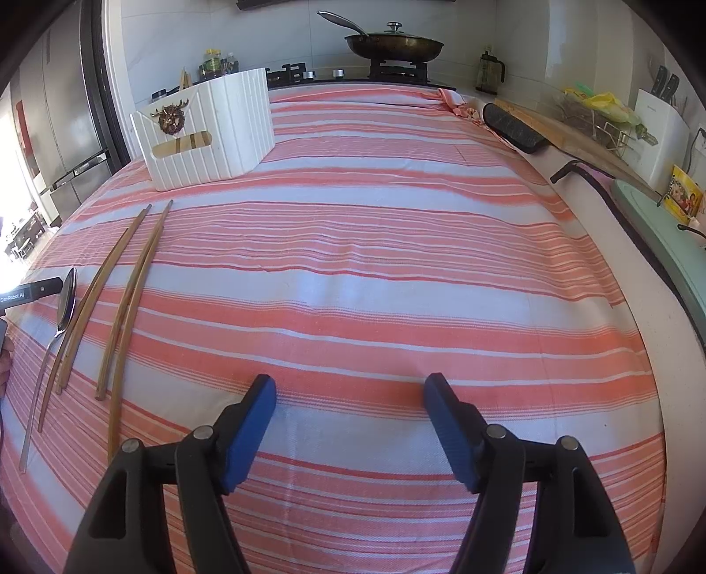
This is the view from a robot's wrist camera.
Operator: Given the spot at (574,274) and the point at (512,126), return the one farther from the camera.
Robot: The point at (512,126).
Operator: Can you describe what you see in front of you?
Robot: I see a kitchen surface covered with a striped cloth, with wooden chopsticks and a metal spoon lying on the left side. A white ribbed container stands toward the back left, and a covered pan sits on a stove at the back. The two jaws of my gripper are visible at the bottom.
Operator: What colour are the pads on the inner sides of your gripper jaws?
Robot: Blue
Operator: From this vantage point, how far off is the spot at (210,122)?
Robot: 211 millimeters.
